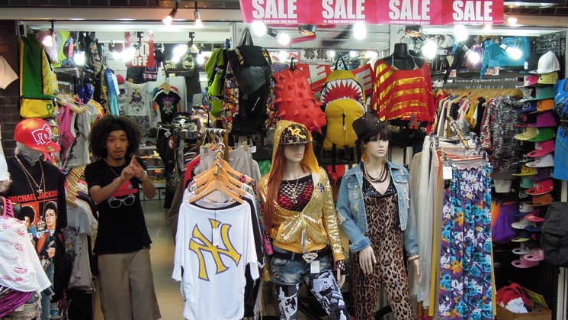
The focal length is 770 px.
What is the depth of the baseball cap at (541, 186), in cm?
598.3
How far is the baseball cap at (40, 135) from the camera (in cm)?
428.3
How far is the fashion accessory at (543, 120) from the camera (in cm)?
583.5
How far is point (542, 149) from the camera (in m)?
5.79
